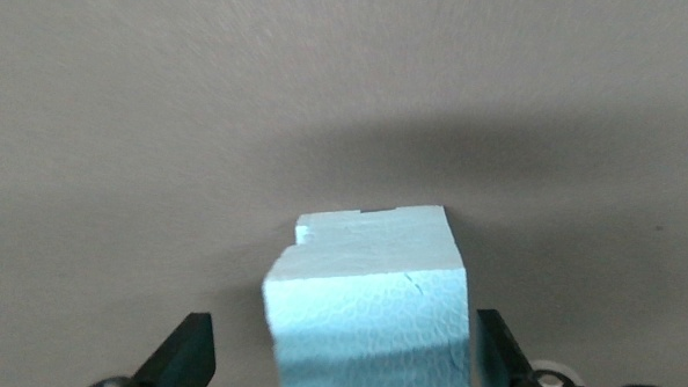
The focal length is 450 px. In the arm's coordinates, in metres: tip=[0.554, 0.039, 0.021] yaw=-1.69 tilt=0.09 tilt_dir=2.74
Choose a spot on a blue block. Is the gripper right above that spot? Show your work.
Blue block: at (371, 333)
Going straight down, the gripper lands at: (346, 340)
Error right in the image ≈ 0.011 m
Error up in the image ≈ 0.024 m
Image right, in the arm's axes = (cos(yaw), sin(yaw)) = (cos(-1.69), sin(-1.69)) = (-0.119, -0.993)
Image up, in the arm's axes = (-sin(yaw), cos(yaw)) = (0.993, -0.119)
Move = error right · image right + error up · image up = 0.011 · (-0.119, -0.993) + 0.024 · (0.993, -0.119) = (0.023, -0.014) m
Goal = tip + move = (0.554, 0.039) + (0.023, -0.014) = (0.577, 0.025) m
Distance to move = √(0.023² + (-0.014)²) = 0.027 m
Lined up (within 0.02 m)? 0.027 ≥ 0.02, so no
